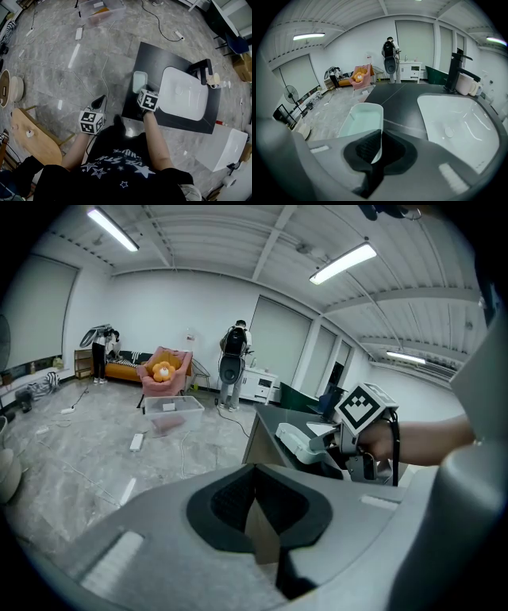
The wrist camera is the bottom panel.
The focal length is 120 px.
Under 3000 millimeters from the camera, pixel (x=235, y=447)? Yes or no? Yes
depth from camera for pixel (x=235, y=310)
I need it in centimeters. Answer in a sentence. The estimated depth of pixel (x=235, y=310) from the camera is 223.6 centimeters.
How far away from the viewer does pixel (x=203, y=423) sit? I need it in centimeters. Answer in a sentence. From the lens, pixel (x=203, y=423) is about 154.0 centimeters away.
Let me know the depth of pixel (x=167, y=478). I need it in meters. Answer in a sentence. Pixel (x=167, y=478) sits 0.719 meters from the camera.
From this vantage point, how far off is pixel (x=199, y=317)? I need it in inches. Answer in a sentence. Measured from the camera, pixel (x=199, y=317) is 83.2 inches away.
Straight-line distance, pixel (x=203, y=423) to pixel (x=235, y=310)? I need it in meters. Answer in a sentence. Pixel (x=203, y=423) and pixel (x=235, y=310) are 2.507 meters apart.
